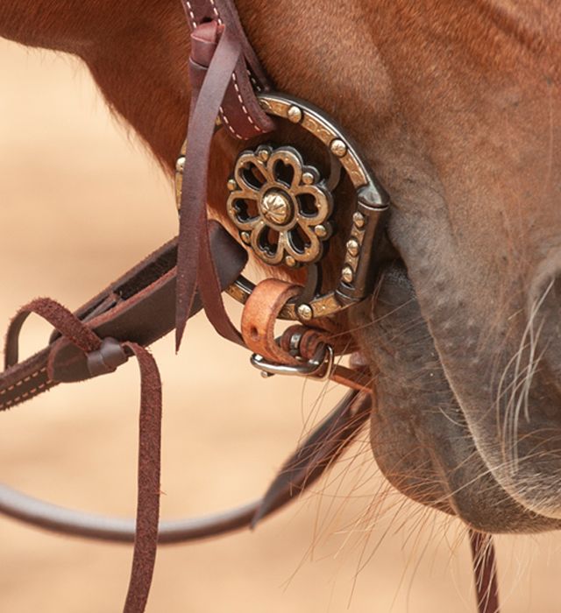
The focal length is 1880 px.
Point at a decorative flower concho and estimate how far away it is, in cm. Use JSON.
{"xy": [280, 206], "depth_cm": 71.7}
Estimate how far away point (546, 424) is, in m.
0.68
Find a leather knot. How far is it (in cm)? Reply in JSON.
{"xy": [106, 357], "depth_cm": 80.1}
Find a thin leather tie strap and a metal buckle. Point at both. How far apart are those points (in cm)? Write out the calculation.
Thin leather tie strap: at (199, 193), depth ≈ 70.7 cm
Metal buckle: at (301, 369), depth ≈ 75.7 cm
Gap in the image plane ≈ 7.8 cm
Depth gap = 75.7 - 70.7 = 5.0 cm
Total distance = √(gap in the image plane² + depth gap²) = √(7.8² + 5.0²) = 9.3 cm
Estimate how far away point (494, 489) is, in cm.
71.2
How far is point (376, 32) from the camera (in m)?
0.68
